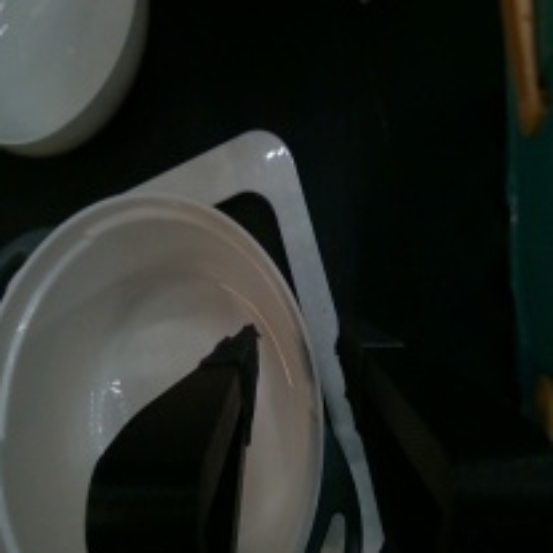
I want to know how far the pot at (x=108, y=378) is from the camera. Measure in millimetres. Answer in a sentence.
In this image, the depth of the pot at (x=108, y=378) is roughly 188 mm.

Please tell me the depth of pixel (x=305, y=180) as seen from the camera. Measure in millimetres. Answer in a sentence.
The estimated depth of pixel (x=305, y=180) from the camera is 224 mm.

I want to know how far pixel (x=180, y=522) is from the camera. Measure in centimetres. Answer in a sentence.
The distance between the lens and pixel (x=180, y=522) is 6.9 cm.

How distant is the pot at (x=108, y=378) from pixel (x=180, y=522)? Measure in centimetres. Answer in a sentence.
Between pixel (x=180, y=522) and the pot at (x=108, y=378), the distance is 13.4 cm.

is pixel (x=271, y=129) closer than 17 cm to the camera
No.

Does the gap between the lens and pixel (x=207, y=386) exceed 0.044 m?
Yes.

